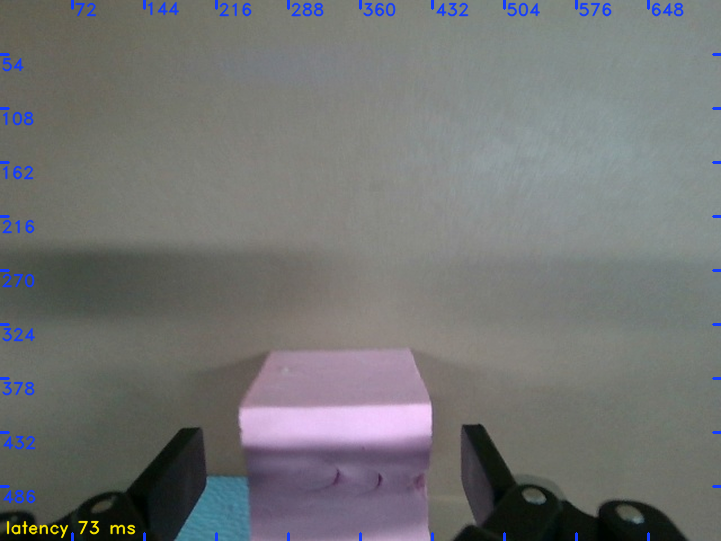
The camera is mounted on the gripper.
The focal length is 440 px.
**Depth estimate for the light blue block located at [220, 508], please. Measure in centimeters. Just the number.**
20.2

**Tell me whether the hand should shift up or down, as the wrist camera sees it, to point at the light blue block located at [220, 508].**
down

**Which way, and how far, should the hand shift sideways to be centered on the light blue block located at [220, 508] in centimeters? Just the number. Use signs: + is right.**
-5.6

